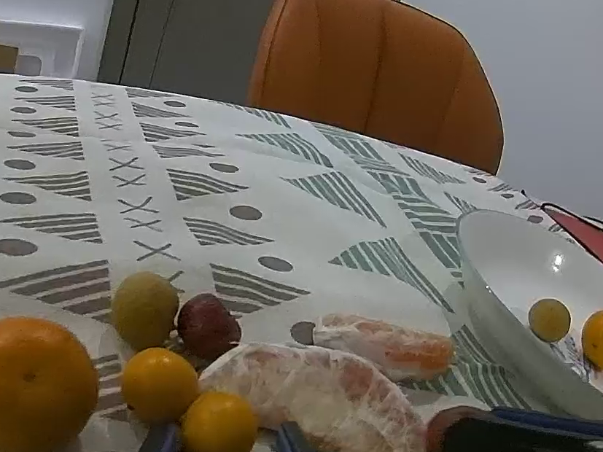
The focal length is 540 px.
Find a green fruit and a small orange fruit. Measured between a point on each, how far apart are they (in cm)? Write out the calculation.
Green fruit: pixel (144, 314), depth ≈ 19.6 cm
Small orange fruit: pixel (22, 377), depth ≈ 13.6 cm
Gap in the image plane ≈ 2.9 cm
Depth gap = 19.6 − 13.6 = 6.0 cm
Total distance = √(gap in the image plane² + depth gap²) = √(2.9² + 6.0²) = 6.7 cm
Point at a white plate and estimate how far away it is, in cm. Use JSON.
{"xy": [516, 265], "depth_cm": 33.5}
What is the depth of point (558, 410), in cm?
23.8
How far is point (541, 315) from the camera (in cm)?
28.5
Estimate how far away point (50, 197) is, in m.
0.262
